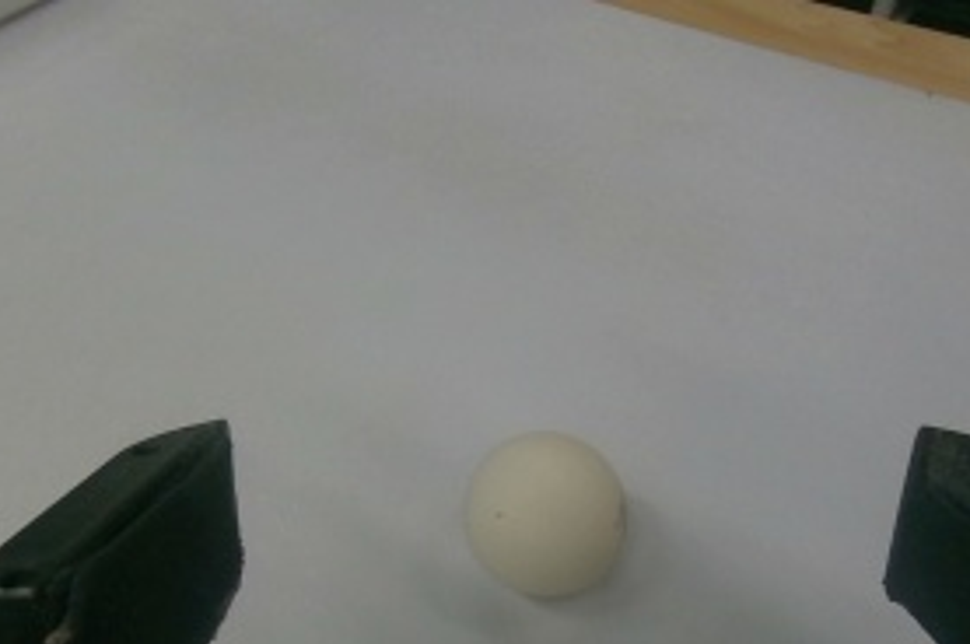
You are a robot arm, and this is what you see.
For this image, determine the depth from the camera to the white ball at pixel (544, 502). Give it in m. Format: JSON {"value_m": 0.175}
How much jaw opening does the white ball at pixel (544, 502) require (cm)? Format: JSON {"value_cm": 3.7}
